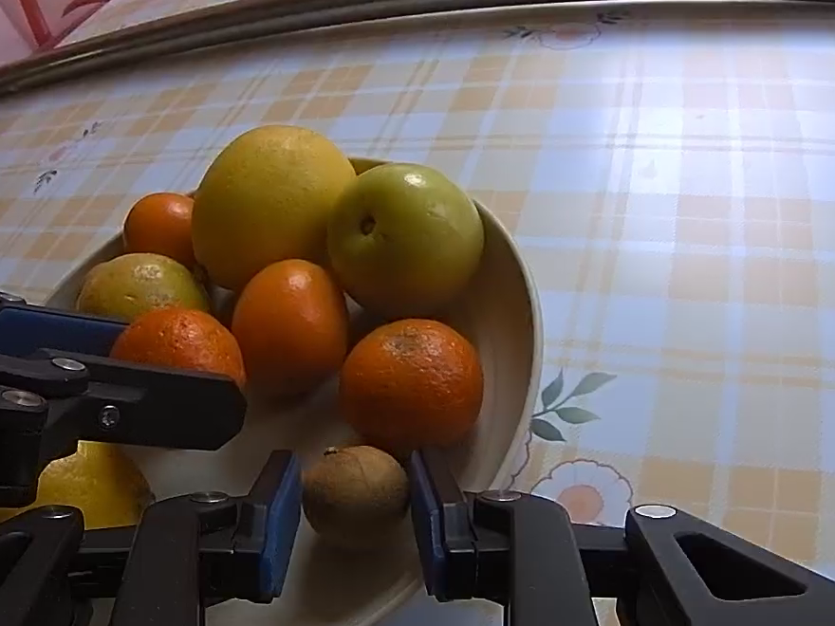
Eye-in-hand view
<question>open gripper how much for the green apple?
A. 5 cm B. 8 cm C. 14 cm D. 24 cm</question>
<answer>A</answer>
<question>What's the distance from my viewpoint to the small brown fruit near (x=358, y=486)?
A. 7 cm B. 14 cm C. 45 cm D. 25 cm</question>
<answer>B</answer>
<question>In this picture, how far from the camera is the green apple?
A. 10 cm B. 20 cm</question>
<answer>B</answer>
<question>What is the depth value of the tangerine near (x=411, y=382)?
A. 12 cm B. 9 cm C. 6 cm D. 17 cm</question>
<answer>D</answer>
